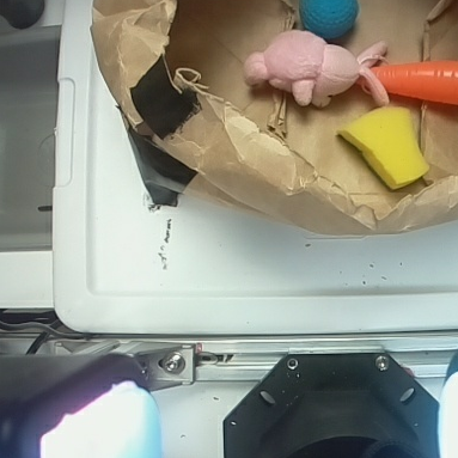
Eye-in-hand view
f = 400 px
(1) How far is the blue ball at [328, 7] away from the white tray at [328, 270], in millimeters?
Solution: ~180 millimeters
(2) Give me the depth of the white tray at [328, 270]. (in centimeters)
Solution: ~28 centimeters
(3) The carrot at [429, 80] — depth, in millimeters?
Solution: ~263 millimeters
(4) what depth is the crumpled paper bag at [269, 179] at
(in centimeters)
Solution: ~17 centimeters
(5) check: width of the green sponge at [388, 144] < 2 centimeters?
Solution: Nope
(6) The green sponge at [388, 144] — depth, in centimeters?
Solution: ~26 centimeters
